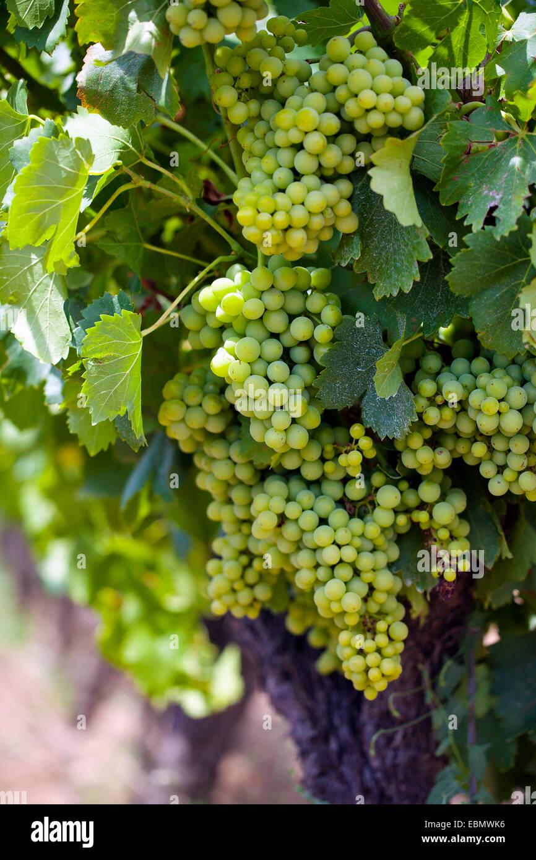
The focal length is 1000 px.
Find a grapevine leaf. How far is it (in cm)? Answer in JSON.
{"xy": [50, 200], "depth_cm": 58.3}
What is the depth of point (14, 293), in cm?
62.9
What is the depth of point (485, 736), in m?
0.820
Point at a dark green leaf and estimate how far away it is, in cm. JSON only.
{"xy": [381, 240], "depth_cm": 59.1}
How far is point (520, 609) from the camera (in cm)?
82.6
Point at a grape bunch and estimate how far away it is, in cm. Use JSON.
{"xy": [310, 477], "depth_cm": 63.8}
